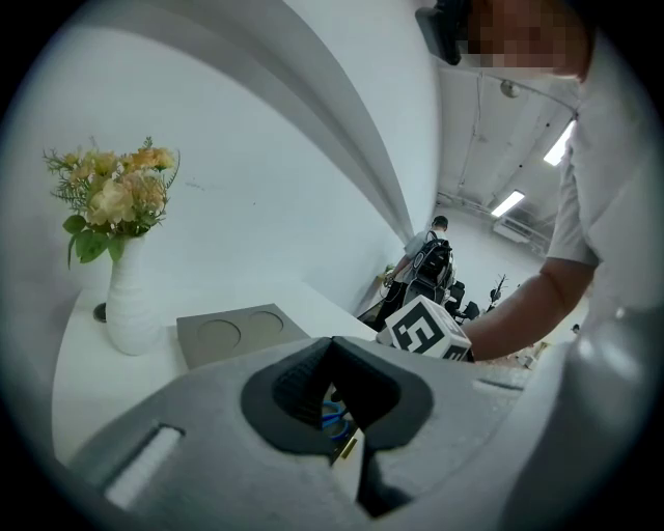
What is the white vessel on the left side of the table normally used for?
It is a vase, normally used for holding and displaying flowers.
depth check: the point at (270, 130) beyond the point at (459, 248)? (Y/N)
N
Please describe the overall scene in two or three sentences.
The view shows a bright, white-walled room with a white table holding a vase of flowers and a flat grey item marked with two circles. A gripper with dark jaws fills the foreground, and beside it a person in a white short-sleeved top has an arm near a cube bearing a black-and-white pattern. Another person wearing a dark backpack stands in the background.
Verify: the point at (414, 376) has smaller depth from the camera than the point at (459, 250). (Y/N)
Y
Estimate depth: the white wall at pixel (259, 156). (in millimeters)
378 mm, roughly.
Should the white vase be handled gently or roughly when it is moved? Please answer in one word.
Gently
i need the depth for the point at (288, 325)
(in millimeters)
It's about 360 mm away.
